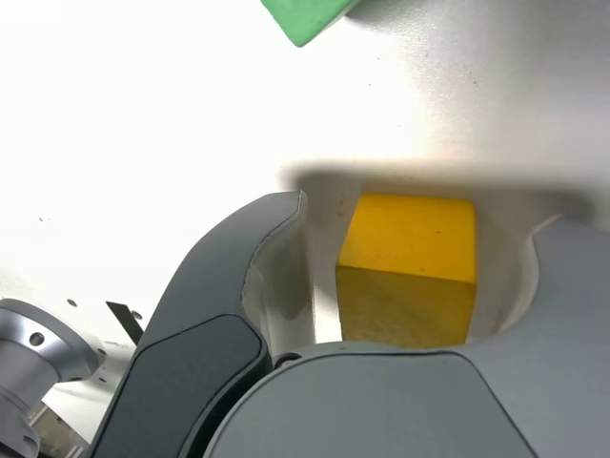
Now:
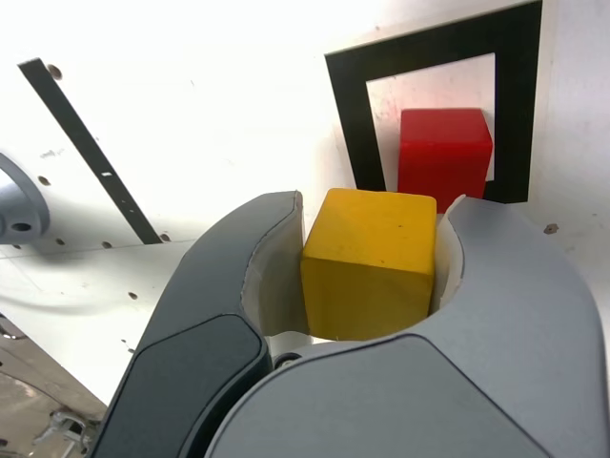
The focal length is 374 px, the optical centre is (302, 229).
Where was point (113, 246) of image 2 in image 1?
hidden
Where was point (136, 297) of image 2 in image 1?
hidden
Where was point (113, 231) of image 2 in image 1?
hidden
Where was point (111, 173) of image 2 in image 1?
hidden
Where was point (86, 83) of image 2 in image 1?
hidden
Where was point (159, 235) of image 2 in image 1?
hidden
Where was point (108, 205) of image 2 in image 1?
hidden
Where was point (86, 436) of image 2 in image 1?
hidden
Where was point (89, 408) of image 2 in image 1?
hidden
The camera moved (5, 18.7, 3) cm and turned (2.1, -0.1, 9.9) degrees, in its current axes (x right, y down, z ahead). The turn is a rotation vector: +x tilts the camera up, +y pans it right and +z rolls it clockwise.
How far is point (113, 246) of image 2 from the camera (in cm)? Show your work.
Match in image 1: hidden, so can't triangulate
Estimated depth ~ 32.6 cm
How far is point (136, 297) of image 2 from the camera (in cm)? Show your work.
Match in image 1: hidden, so can't triangulate
Estimated depth ~ 36.9 cm
